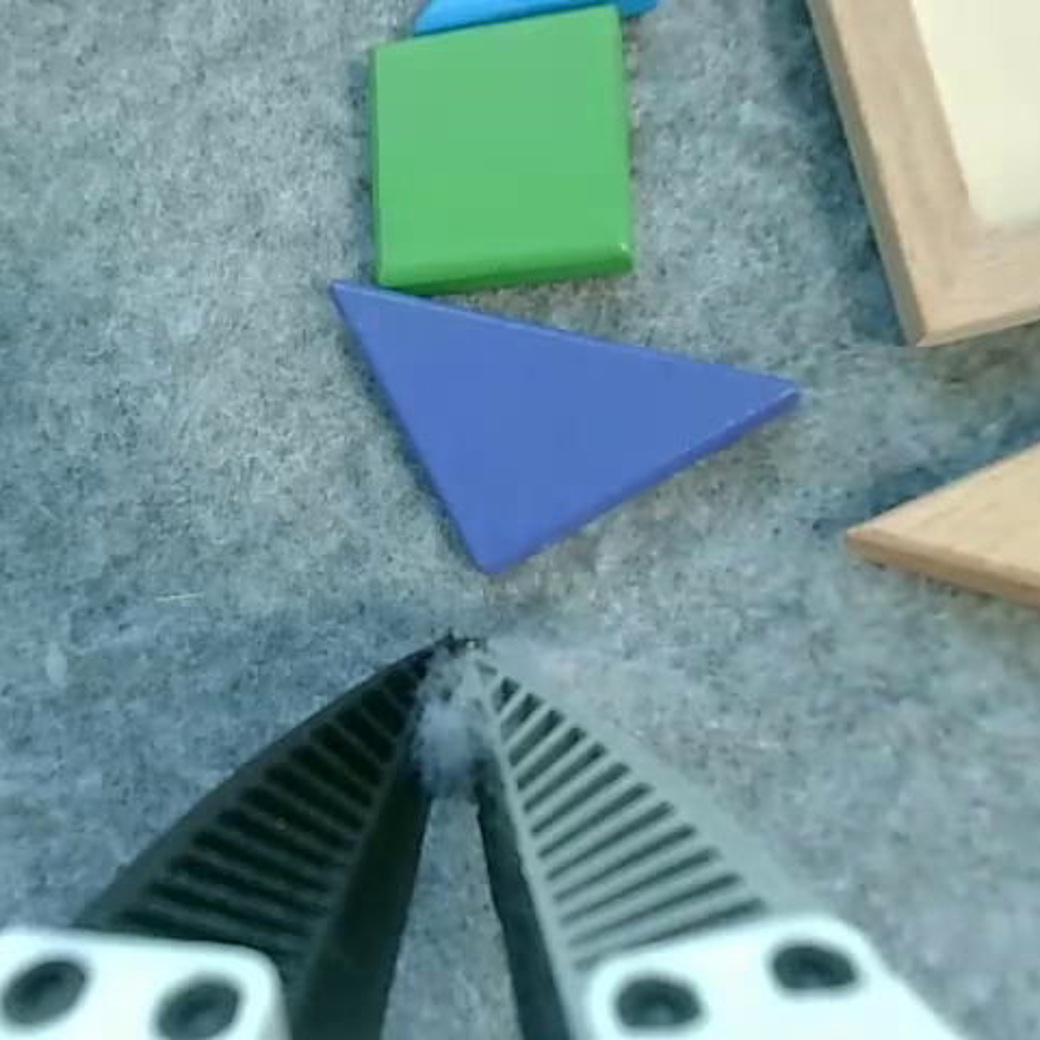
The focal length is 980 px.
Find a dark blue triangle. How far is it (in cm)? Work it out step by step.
Pixel: (551, 434)
Edge pixels: (515, 564), (566, 333)
Apparent size = √((566 − 515)² + (564 − 333)²) = 237 px
Actual size ≈ 3.1 cm
Depth = focal length × actual size / apparent size = 980 × 3.1 / 237 = 12.8 cm
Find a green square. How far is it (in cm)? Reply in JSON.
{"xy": [501, 148], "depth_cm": 13.1}
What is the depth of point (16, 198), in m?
0.154
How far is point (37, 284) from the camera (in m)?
0.152
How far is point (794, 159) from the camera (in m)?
0.132
